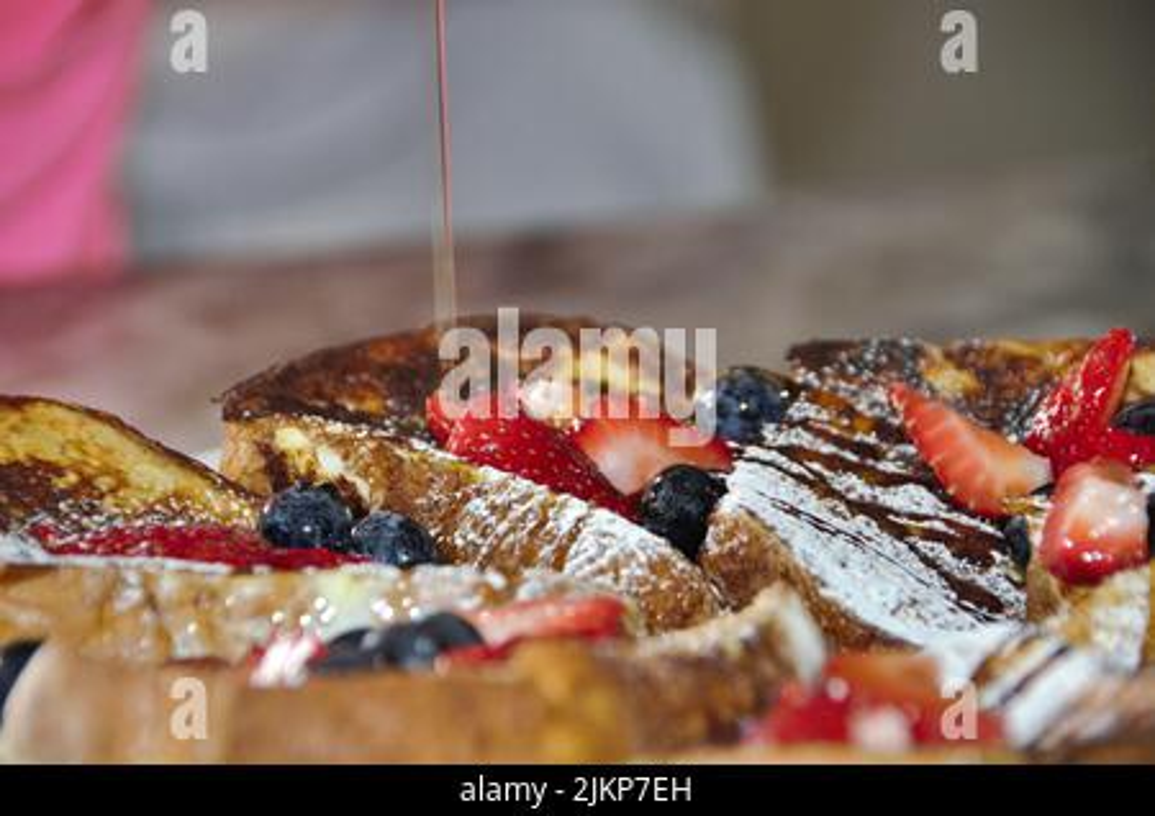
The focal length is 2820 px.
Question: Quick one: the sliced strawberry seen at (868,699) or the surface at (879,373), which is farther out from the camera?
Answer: The surface at (879,373) is further away.

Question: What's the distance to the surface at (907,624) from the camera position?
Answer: The camera is 43.7 centimetres from the surface at (907,624).

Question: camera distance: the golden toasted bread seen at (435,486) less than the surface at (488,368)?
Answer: Yep.

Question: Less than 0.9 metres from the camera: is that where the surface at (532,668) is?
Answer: Yep.

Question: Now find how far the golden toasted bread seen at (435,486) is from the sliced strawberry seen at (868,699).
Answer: About 14.1 centimetres apart.

